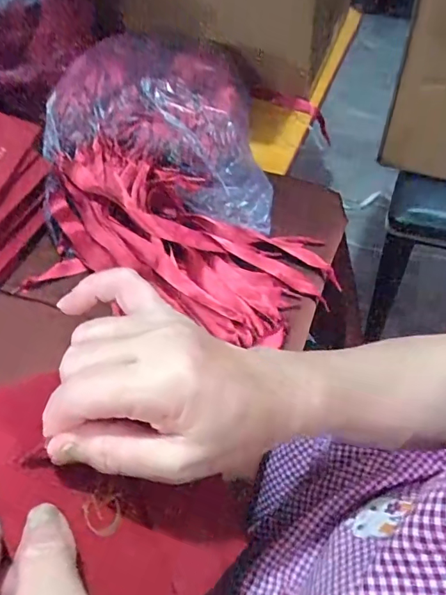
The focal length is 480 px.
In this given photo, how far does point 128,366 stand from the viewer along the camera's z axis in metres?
0.205

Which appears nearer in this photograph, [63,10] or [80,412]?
[80,412]

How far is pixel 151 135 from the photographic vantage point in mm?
600

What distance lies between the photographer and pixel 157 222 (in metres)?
0.493

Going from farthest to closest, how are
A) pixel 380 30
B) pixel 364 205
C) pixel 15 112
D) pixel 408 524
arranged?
pixel 380 30, pixel 364 205, pixel 15 112, pixel 408 524

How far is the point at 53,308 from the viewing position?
1.656 feet

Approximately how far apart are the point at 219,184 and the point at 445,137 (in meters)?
0.420

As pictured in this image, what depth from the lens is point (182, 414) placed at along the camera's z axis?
0.205 m

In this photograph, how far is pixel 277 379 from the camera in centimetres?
25.3

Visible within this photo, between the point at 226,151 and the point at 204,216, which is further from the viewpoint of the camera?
the point at 226,151

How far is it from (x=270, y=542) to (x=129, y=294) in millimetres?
282

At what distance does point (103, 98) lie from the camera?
603mm

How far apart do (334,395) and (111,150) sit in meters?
0.413

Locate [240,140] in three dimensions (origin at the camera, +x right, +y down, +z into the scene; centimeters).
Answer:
(2.2, -19.7, 59.7)

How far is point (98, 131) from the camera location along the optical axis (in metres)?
0.591

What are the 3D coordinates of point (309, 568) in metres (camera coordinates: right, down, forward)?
(0.073, 0.229, 0.400)

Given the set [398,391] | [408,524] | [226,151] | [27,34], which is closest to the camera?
[408,524]

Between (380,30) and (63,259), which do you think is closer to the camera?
(63,259)

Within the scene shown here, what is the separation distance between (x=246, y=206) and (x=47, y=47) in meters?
0.399

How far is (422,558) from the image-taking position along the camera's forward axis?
235 millimetres

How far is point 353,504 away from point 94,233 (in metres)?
0.372

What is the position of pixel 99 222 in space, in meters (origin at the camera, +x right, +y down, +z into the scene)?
(-0.134, -0.081, 0.517)

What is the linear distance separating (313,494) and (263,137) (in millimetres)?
573
